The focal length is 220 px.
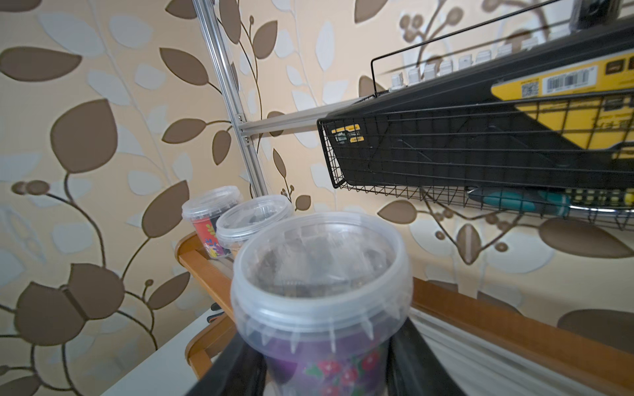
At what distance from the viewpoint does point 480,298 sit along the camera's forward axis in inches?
15.75

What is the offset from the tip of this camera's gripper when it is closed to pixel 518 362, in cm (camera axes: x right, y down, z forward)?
(10.2, 3.2, 2.0)

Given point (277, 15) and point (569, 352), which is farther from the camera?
point (277, 15)

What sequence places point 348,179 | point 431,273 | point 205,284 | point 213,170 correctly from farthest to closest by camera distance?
point 213,170 → point 431,273 → point 348,179 → point 205,284

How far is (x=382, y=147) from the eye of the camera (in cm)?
22.8

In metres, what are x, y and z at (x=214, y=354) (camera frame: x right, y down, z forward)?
(-0.160, 0.223, 0.330)

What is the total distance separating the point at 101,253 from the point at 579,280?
0.854 m

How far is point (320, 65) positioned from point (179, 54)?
1.290ft

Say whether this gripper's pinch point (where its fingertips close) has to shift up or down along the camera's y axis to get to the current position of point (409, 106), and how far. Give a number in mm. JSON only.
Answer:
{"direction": "up", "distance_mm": 121}

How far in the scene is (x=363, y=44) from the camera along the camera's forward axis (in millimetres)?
376

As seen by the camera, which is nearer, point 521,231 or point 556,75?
point 556,75

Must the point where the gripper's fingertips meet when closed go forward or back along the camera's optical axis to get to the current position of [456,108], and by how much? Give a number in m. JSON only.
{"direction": "forward", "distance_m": 0.072}

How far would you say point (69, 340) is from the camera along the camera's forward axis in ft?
1.520

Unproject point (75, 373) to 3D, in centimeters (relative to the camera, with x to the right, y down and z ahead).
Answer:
(-52.8, 35.9, 47.4)

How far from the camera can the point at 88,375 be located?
48.9cm

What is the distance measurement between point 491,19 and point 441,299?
31.4 centimetres

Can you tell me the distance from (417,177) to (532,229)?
0.230 m

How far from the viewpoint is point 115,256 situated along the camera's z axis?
1.656 ft

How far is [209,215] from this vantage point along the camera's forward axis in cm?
25.4

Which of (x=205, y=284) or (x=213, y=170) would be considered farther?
(x=213, y=170)

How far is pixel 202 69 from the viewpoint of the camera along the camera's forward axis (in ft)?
2.000

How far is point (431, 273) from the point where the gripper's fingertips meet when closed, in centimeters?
42.5

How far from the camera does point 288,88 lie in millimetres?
524

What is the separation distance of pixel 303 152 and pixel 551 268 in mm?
492

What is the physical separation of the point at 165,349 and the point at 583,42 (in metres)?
0.803

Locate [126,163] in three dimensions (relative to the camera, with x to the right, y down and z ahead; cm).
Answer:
(-44.7, -6.5, 50.4)

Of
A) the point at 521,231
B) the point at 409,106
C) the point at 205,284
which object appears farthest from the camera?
the point at 521,231
